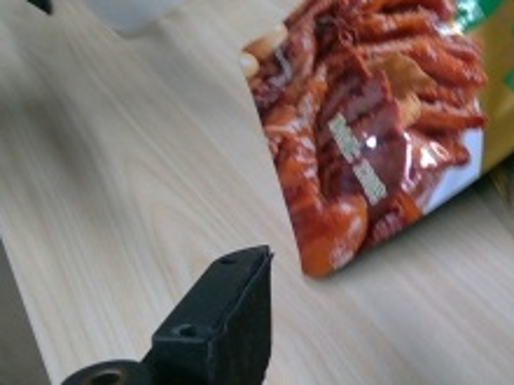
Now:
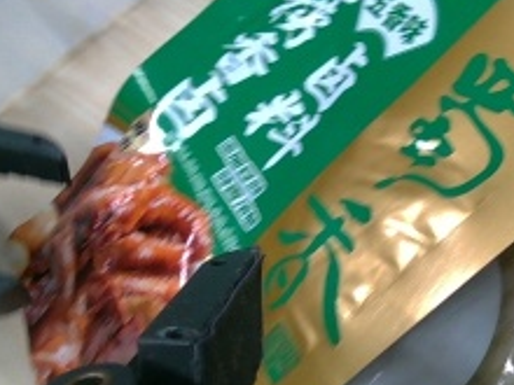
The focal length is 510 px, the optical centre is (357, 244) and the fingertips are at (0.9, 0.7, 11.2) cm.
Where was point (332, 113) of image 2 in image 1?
out of view
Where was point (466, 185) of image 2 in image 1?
out of view
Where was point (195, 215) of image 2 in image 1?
out of view
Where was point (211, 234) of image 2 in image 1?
[456, 2]
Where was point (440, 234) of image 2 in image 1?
out of view
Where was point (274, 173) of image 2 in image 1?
out of view
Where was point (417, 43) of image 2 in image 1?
out of view
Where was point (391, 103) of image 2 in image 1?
out of view
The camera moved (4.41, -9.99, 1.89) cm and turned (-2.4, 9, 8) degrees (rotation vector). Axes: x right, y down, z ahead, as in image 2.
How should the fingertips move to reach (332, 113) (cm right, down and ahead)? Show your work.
Match in image 1: out of view, so can't triangulate
Estimated depth ≈ 16.4 cm
Right of the camera = (x − centre x) × depth / focal length = (332 − 357) × 16.4 / 510 = -0.8 cm
Down from the camera = (y − centre y) × depth / focal length = (113 − 244) × 16.4 / 510 = -4.2 cm
From the fingertips = (right, down, depth) − fingertips = (-0.8, -4.2, 16.4) − (0.9, 0.7, 11.2) = (-1.7, -4.9, 5.2) cm
Would closing now pinch that exact spot? no
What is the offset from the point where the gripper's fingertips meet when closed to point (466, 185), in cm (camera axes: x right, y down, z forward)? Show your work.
Match in image 1: out of view, so can't triangulate
Estimated depth ≈ 13.4 cm
Right of the camera = (x − centre x) × depth / focal length = (466 − 357) × 13.4 / 510 = 2.9 cm
Down from the camera = (y − centre y) × depth / focal length = (185 − 244) × 13.4 / 510 = -1.6 cm
From the fingertips = (right, down, depth) − fingertips = (2.9, -1.6, 13.4) − (0.9, 0.7, 11.2) = (2.0, -2.3, 2.2) cm
Would closing now pinch that exact spot? no
